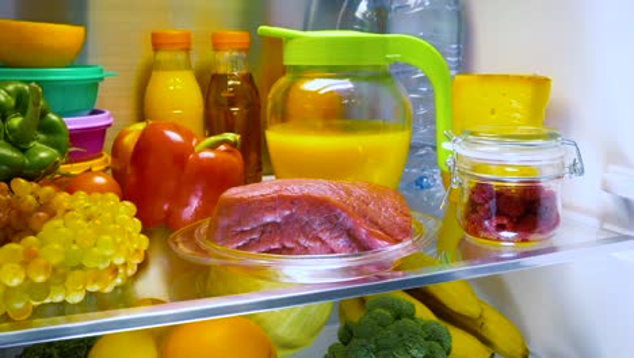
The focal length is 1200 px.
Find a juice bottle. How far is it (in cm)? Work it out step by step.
Pixel: (235, 99)
Edges: (224, 31), (249, 182)
Span in pixels = √((249 - 224)² + (182 - 31)²) = 153 px
Actual span ≈ 16.7 cm
Distance from the camera = focal length × actual span / span in pixels = 1200 × 16.7 / 153 = 131.0 cm
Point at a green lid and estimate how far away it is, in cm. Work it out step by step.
Pixel: (373, 56)
Edges: (260, 26), (450, 92)
Span in pixels = √((450 - 260)² + (92 - 26)²) = 201 px
Actual span ≈ 19.6 cm
Distance from the camera = focal length × actual span / span in pixels = 1200 × 19.6 / 201 = 117.0 cm
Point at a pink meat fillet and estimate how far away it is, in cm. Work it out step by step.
Pixel: (310, 217)
Edges: (210, 220), (411, 217)
Span in pixels = √((411 - 210)² + (220 - 217)²) = 201 px
Actual span ≈ 17.3 cm
Distance from the camera = focal length × actual span / span in pixels = 1200 × 17.3 / 201 = 103.3 cm
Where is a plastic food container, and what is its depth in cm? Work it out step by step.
Pixel: (302, 263)
Edges: (180, 255), (430, 242)
Span in pixels = √((430 - 180)² + (255 - 242)²) = 250 px
Actual span ≈ 21.1 cm
Distance from the camera = focal length × actual span / span in pixels = 1200 × 21.1 / 250 = 101.3 cm
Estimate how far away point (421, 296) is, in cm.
126.5
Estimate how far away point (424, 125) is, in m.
1.392
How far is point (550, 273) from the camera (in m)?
1.223
